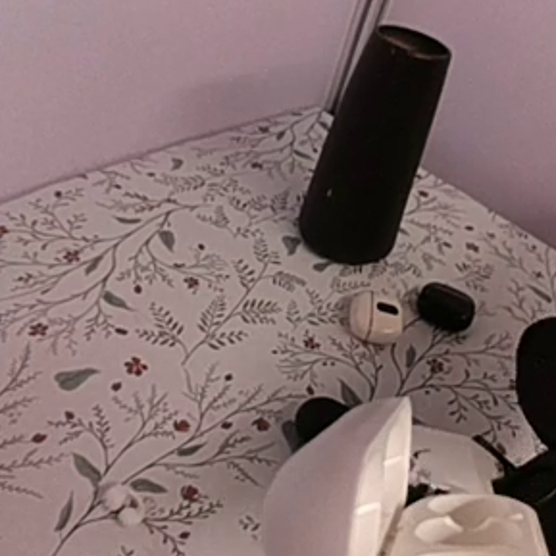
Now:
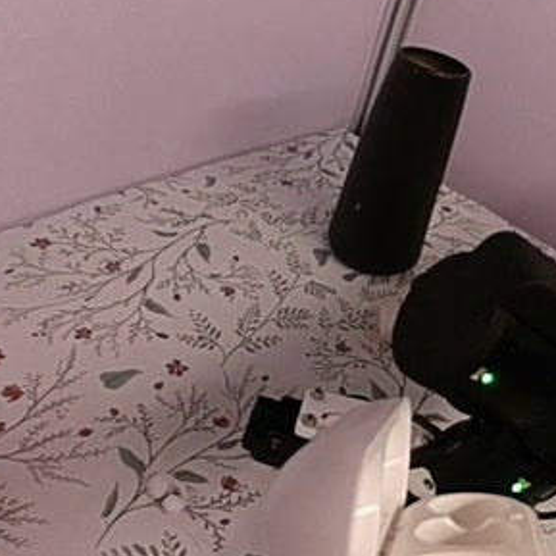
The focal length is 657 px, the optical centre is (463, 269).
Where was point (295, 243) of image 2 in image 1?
[263, 230]
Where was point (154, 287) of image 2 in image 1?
[114, 279]
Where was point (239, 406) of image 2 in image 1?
[201, 409]
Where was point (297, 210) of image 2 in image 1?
[266, 195]
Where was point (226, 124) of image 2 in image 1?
[194, 103]
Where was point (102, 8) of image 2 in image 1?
out of view
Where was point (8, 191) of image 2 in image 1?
out of view
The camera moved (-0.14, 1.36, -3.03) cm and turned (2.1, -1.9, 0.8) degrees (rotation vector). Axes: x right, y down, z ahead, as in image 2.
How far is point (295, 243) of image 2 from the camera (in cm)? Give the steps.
In image 1: (263, 230)
Lens distortion: too large to triangulate
Depth ≈ 64.3 cm
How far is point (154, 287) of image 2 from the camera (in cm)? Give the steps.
In image 1: (114, 279)
Lens distortion: too large to triangulate
Depth ≈ 51.8 cm
